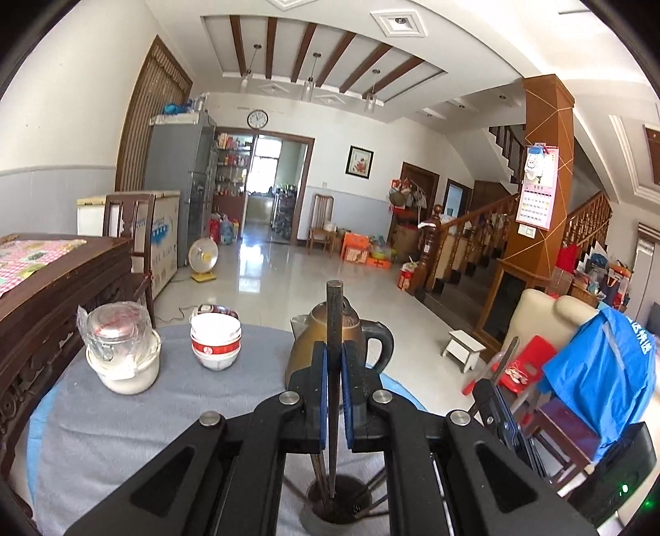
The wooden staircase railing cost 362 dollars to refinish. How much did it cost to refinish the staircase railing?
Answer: Refinishing the railing cost 362 dollars.
Tell me the distance between the camera and point (x=358, y=121). A rough figure will do.
Answer: about 13 ft
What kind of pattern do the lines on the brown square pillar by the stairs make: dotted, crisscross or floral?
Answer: Crisscross
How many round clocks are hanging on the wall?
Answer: Just one
How much distance separates the camera from the white pot located at (x=122, y=354)? A rough figure will do.
Answer: about 1 ft
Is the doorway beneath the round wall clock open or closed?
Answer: Open
Hey, which is nearer the camera, point (x=304, y=287) or the dark chopstick located at (x=334, y=305)?
Answer: the dark chopstick located at (x=334, y=305)
Tell me: point (x=297, y=279) or point (x=207, y=280), which is nearer the camera?
Answer: point (x=207, y=280)
